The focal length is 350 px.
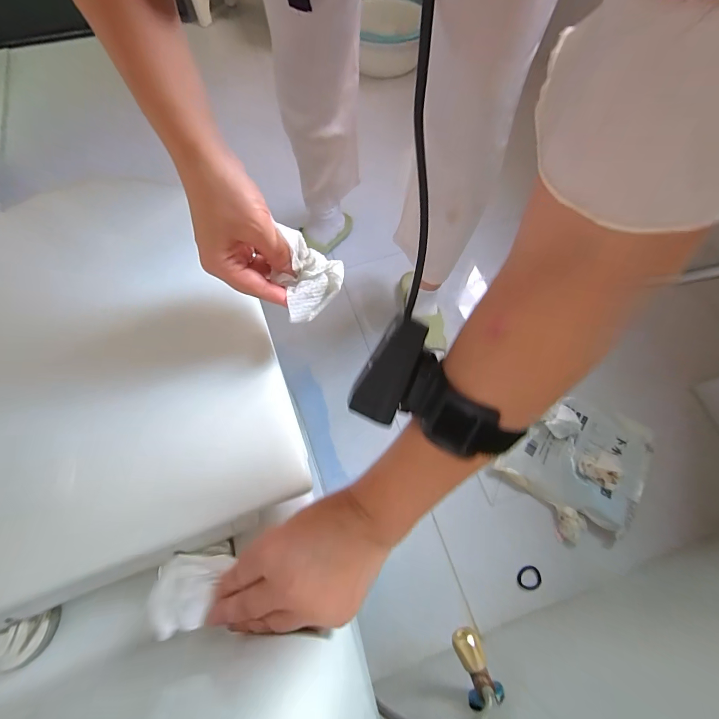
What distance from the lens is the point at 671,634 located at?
2.477ft

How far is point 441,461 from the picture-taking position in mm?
213

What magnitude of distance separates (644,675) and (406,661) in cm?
74.1

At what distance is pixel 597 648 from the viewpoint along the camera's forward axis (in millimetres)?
978

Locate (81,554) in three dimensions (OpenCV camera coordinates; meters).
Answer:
(-0.228, 0.160, 0.288)

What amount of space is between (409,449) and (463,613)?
1.751ft

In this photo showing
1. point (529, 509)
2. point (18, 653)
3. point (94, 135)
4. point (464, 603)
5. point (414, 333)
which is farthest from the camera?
point (94, 135)

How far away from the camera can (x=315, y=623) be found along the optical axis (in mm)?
217

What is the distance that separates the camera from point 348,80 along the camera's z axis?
57.4cm

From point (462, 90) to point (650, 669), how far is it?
4.167 ft

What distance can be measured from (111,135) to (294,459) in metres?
1.45

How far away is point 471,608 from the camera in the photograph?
600 millimetres

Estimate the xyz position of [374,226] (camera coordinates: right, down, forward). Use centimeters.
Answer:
(4.2, -37.8, 99.6)

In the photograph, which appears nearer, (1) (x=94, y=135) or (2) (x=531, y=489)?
(2) (x=531, y=489)

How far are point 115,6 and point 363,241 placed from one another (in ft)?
2.65

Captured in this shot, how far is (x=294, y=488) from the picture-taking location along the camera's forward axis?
11.47 inches

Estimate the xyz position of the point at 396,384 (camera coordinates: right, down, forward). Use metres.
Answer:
(0.023, 0.016, 0.219)

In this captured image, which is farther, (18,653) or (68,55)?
(68,55)

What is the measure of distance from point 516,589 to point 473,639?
22.1 cm

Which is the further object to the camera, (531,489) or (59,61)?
(59,61)

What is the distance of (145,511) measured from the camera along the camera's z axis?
0.993ft

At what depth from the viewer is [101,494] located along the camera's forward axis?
31.5 centimetres

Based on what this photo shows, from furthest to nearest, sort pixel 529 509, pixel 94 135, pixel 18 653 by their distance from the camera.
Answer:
1. pixel 94 135
2. pixel 529 509
3. pixel 18 653
